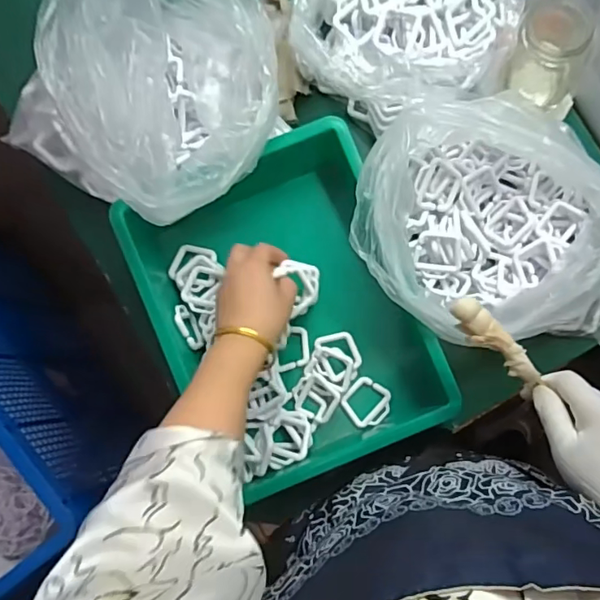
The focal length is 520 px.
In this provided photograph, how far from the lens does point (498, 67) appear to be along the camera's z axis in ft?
1.88

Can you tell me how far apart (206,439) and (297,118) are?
0.42 meters

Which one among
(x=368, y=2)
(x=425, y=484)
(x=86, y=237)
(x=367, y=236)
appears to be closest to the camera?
(x=425, y=484)

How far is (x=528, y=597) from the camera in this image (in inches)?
8.28

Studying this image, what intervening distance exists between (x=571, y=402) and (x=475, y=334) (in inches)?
3.85

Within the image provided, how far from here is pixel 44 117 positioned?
657 millimetres

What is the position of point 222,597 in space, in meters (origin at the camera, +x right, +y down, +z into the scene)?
(-0.044, 0.176, 0.302)

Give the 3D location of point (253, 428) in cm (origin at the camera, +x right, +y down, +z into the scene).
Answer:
(-4.9, 15.1, 60.2)

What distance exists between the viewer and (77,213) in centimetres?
68.1

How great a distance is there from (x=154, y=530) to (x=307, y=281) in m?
0.31

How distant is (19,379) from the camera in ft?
3.84

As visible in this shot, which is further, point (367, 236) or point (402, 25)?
point (402, 25)

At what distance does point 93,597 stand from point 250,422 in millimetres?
319

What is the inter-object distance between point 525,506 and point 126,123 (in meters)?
0.48

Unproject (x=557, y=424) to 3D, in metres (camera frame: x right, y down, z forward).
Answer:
(0.213, 0.103, 0.390)

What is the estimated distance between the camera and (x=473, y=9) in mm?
584

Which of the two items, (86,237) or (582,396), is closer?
(582,396)

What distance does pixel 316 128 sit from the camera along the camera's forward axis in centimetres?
57.3

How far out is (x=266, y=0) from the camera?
67.1 cm

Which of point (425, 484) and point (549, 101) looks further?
point (549, 101)

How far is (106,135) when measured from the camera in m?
0.53

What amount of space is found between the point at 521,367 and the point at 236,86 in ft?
1.35

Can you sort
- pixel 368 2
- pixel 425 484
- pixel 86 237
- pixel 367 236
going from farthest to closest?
1. pixel 86 237
2. pixel 368 2
3. pixel 367 236
4. pixel 425 484
